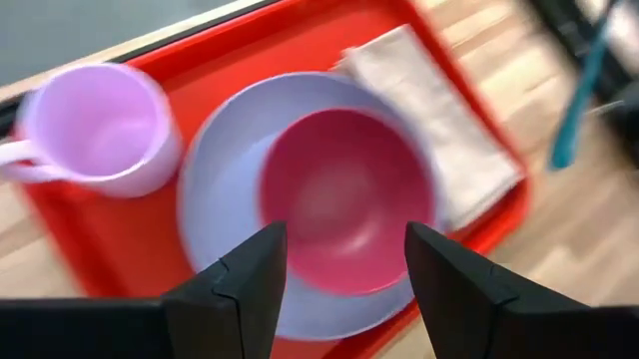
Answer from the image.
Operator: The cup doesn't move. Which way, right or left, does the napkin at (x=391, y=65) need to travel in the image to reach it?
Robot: Left.
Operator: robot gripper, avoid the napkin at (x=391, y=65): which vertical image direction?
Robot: Down.
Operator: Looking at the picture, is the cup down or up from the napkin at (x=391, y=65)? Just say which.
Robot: Down.
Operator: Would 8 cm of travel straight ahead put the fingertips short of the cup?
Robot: Yes.
